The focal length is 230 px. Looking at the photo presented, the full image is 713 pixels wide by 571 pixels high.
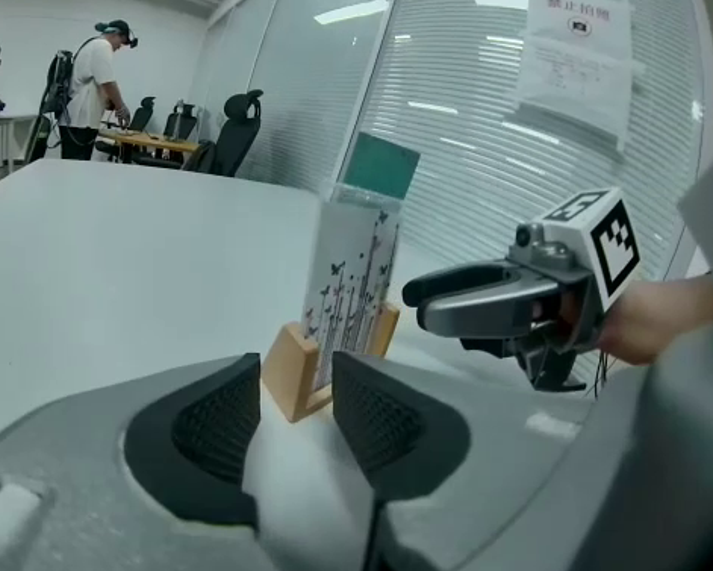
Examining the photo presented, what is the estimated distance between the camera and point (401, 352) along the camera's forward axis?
26.7 centimetres

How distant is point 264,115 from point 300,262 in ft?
4.587

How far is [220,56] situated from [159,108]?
160.9 cm

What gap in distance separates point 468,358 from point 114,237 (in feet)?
1.679

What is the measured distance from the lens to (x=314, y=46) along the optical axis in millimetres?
805

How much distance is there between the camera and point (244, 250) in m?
0.321

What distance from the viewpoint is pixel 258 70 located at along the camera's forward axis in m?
1.095

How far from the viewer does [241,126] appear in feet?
2.960

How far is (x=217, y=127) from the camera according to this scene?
1.584m

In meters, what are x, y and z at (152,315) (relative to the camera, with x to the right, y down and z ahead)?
(-0.181, 0.036, 0.158)

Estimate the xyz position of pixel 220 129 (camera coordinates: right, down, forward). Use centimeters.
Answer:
(-122.6, -143.6, 155.6)

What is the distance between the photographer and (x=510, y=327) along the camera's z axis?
150 millimetres

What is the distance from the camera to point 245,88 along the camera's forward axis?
1.214 m

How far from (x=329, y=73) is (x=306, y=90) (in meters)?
0.169

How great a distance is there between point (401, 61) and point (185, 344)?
1048 millimetres

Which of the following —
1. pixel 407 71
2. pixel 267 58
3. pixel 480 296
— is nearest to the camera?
pixel 480 296

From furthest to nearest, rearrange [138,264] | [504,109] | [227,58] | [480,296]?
[227,58]
[504,109]
[138,264]
[480,296]

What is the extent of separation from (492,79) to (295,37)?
120.2 centimetres

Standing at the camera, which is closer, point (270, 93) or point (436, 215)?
point (436, 215)

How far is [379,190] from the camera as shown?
23.20 inches

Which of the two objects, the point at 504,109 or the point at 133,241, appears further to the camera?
the point at 504,109

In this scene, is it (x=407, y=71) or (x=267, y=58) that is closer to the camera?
(x=407, y=71)

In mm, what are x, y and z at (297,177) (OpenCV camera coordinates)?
(-292, -551, 1059)
